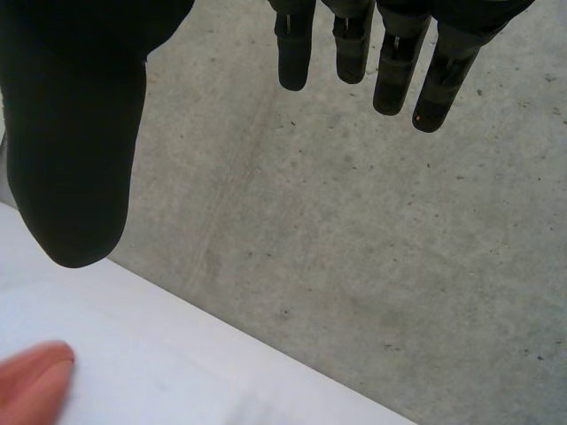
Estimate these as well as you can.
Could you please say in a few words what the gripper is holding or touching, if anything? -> Nothing that can be seen
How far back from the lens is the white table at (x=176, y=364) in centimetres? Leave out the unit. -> 52.2
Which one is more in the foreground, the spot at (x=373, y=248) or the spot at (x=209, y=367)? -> spot at (x=209, y=367)
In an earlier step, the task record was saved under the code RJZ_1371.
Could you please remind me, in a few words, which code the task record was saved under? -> RJZ_1371
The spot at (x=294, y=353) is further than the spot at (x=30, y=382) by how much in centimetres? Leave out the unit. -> 29.6
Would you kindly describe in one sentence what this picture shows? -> A dark robotic hand reaches in from the top over a mottled grey concrete surface, with a white surface along the lower left and a blurry orange-pink object at the bottom left corner.
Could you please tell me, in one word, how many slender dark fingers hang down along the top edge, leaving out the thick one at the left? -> Four
